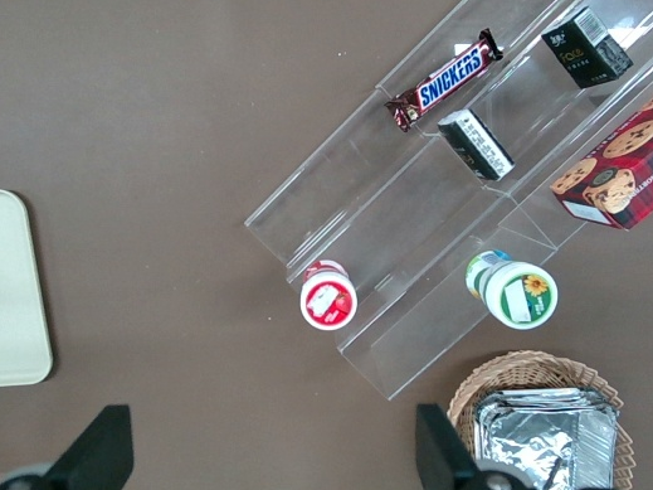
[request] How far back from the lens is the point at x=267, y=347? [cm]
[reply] The camera is 64.9 centimetres from the point at x=267, y=347.
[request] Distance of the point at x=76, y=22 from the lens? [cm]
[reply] It's about 57.7 centimetres away.
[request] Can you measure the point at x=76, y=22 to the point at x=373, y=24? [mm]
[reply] They're about 349 millimetres apart.
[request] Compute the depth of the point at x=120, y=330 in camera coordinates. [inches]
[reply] That's 25.4 inches.
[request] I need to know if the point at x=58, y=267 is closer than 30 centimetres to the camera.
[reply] no
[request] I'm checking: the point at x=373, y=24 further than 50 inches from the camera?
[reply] no
